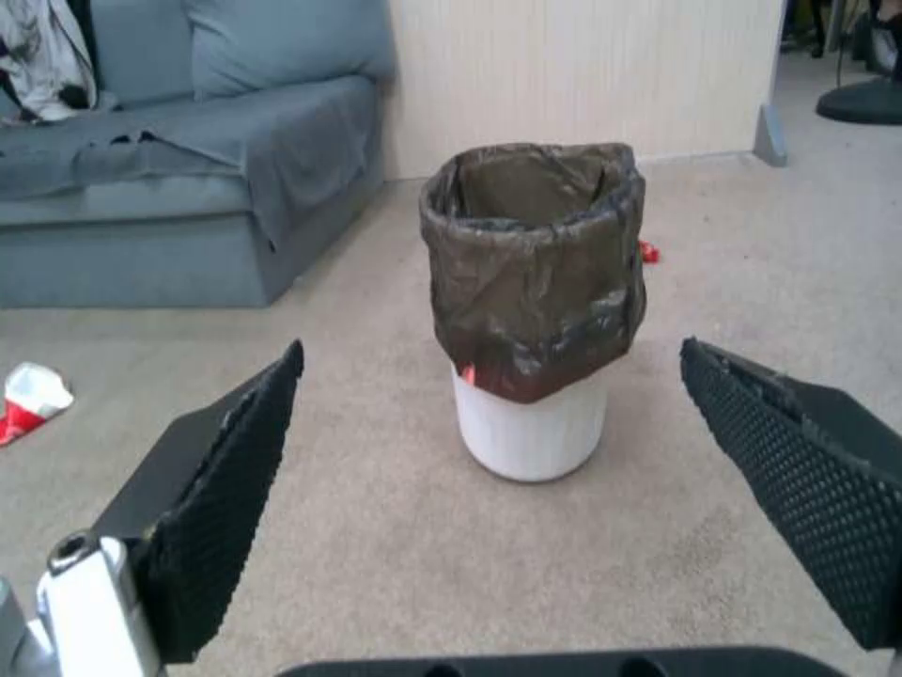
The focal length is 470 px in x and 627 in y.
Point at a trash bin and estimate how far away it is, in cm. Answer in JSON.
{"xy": [540, 318], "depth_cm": 45.9}
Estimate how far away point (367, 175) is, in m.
1.563
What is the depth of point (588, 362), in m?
0.475
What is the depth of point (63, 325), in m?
1.146
